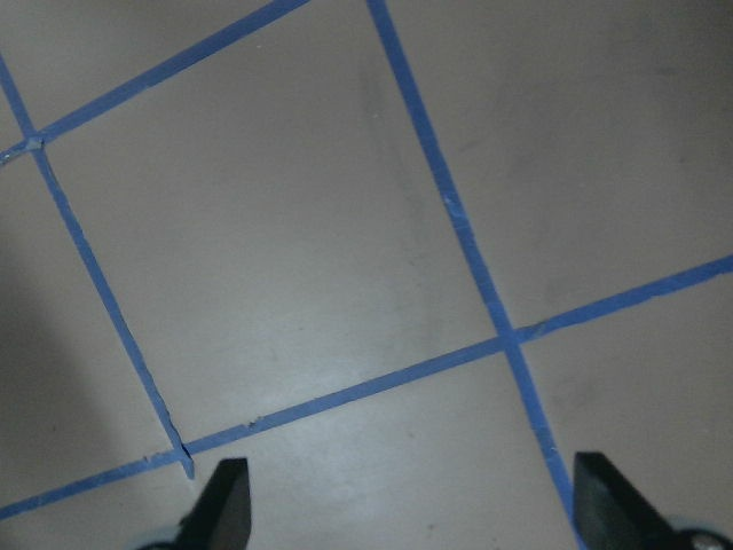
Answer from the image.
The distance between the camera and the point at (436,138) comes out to 12.4 inches.
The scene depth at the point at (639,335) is 12.6 inches.
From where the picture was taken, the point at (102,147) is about 13.7 inches away.
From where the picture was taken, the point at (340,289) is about 13.5 inches away.
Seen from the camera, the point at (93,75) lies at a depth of 13.4 inches.
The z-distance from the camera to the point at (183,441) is 15.2 inches.
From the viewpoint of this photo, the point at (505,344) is 13.1 inches away.
